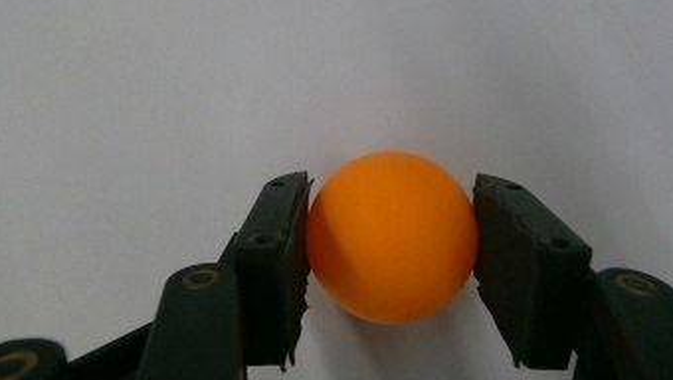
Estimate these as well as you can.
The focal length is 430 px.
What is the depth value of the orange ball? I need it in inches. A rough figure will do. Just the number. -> 3
